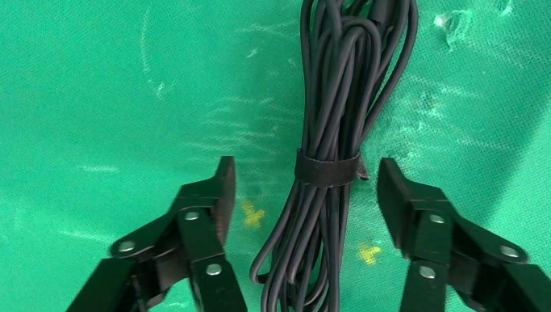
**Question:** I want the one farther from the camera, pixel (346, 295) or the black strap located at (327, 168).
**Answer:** Pixel (346, 295)

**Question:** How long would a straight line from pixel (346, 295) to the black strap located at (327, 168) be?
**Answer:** 3.3 in

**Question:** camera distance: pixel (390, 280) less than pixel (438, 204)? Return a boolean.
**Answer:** False

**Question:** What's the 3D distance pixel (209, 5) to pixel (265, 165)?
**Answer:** 3.1 in

